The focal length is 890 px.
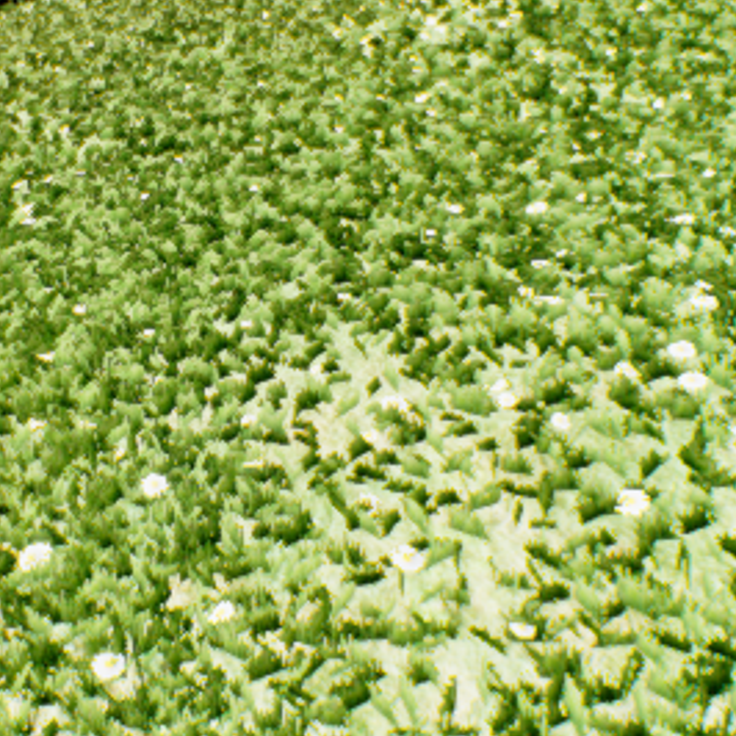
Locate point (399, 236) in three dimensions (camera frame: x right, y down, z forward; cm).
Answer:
(12, -56, 381)

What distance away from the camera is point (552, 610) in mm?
2325

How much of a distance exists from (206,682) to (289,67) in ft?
14.9

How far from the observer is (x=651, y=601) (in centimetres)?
238

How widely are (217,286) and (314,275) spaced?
40cm

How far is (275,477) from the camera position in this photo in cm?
277

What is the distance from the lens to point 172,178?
4.50 metres

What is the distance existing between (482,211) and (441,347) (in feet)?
3.08

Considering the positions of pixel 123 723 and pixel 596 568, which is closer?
pixel 123 723

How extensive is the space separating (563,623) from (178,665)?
3.01 ft

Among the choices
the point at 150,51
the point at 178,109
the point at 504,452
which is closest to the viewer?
the point at 504,452

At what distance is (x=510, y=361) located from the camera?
3208mm

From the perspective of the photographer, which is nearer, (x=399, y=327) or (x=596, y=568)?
(x=596, y=568)

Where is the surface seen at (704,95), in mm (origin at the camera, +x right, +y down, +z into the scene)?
(1611, -1376, 4723)

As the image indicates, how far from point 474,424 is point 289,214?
1.56m

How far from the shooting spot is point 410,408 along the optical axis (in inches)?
119

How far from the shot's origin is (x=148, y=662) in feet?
7.66

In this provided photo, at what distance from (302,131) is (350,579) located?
3.01 metres

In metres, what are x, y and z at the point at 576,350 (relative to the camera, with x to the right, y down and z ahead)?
(0.64, -0.08, 3.12)

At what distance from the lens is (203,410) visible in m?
3.10

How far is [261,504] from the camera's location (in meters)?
2.69

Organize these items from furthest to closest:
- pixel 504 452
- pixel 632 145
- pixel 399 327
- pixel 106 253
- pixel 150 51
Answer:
pixel 150 51
pixel 632 145
pixel 106 253
pixel 399 327
pixel 504 452

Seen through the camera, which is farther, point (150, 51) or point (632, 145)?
point (150, 51)
